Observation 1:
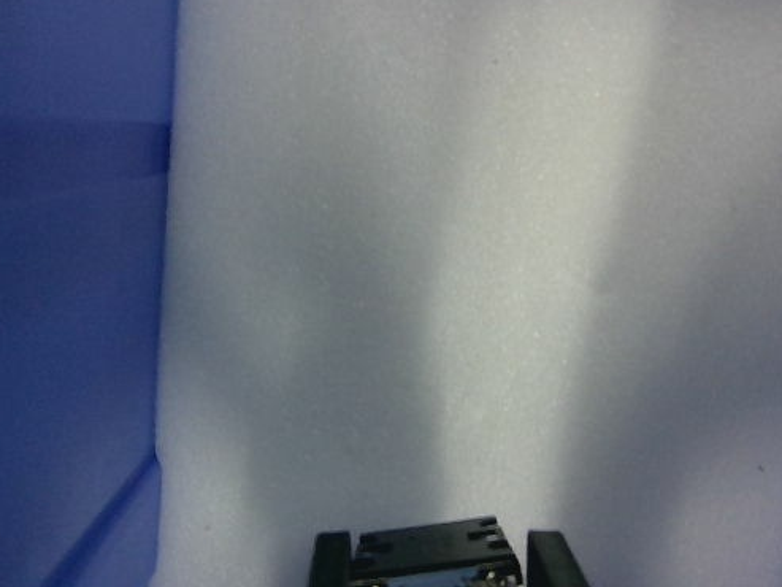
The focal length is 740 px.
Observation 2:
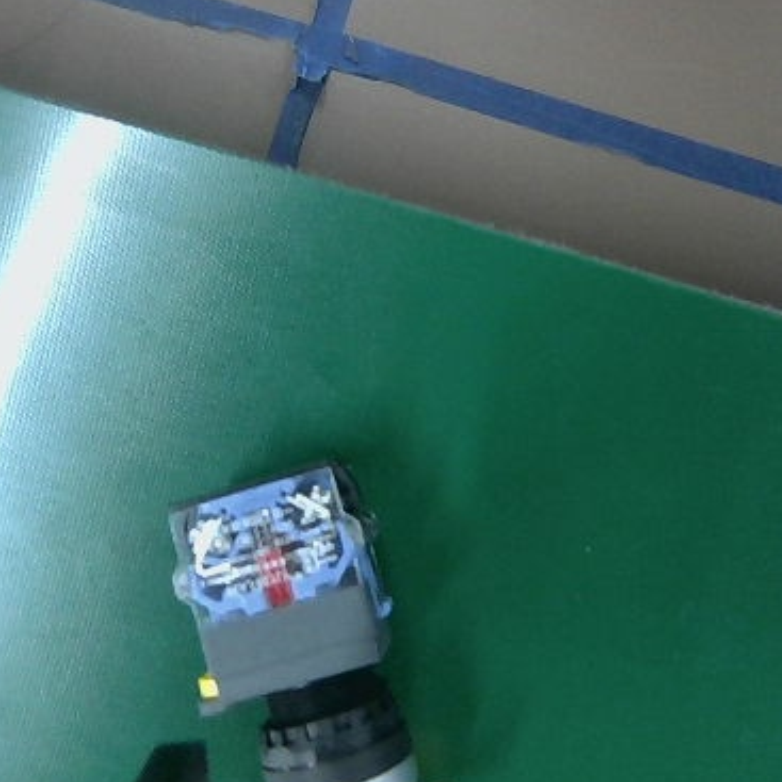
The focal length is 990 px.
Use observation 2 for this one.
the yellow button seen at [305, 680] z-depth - 0.193 m.
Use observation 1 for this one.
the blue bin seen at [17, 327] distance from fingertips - 0.100 m.
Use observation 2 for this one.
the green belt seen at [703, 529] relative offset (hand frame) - 0.046 m to the right, 0.025 m up and 0.056 m forward.
